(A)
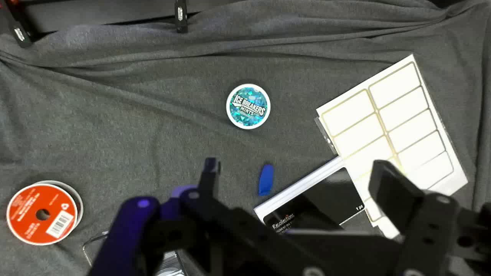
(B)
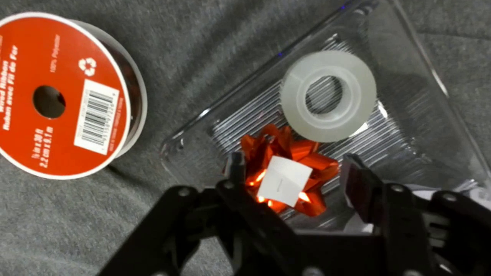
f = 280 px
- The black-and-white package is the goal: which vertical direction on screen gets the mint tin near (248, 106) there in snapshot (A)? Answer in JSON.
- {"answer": "down"}
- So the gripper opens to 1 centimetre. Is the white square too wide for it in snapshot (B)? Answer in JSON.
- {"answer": true}
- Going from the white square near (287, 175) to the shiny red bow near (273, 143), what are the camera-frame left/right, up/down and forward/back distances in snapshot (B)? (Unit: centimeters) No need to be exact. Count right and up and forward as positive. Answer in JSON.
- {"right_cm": -1, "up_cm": 2, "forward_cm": 0}
